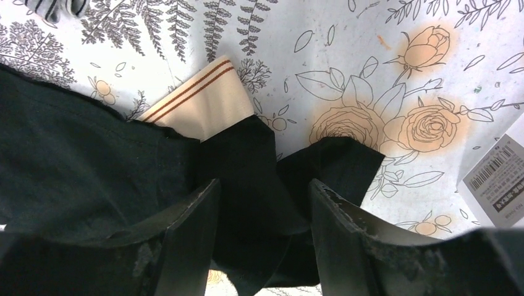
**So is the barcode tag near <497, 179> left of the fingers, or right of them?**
Right

